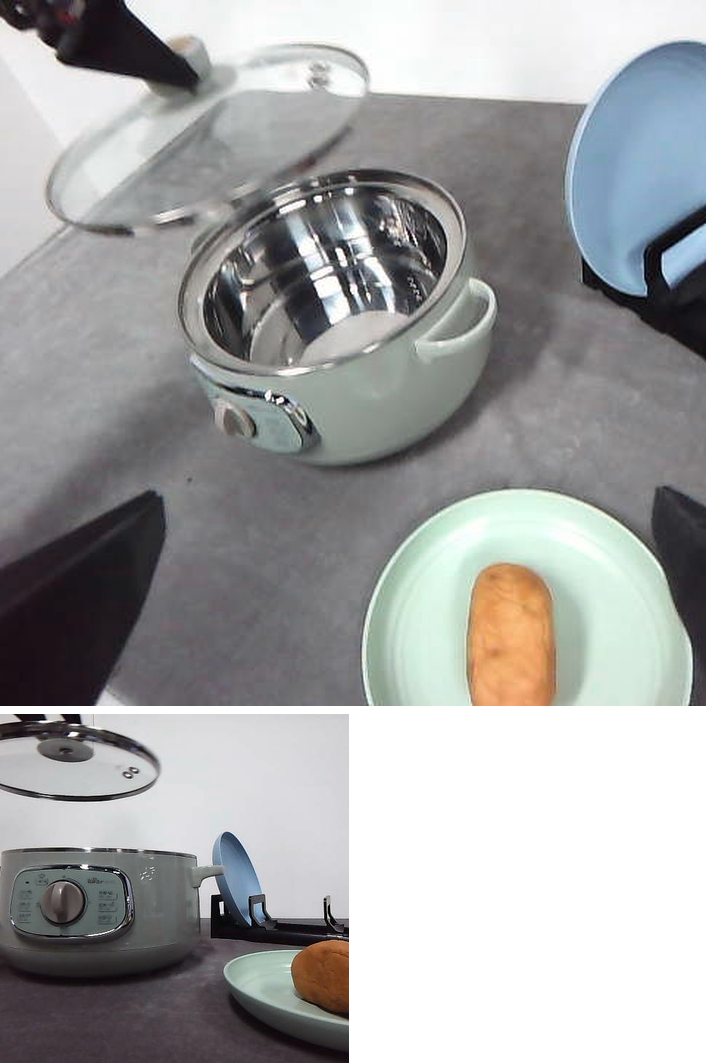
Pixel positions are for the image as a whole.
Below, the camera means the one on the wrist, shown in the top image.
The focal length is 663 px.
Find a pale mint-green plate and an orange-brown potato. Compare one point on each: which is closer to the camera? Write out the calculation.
Pale mint-green plate: pixel (418, 609), depth ≈ 45.3 cm
Orange-brown potato: pixel (512, 637), depth ≈ 38.5 cm
Comparison: 38.5 < 45.3
Closer to the camera: orange-brown potato
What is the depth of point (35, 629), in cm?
8.4
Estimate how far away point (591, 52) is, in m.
0.791
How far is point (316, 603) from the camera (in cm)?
48.3
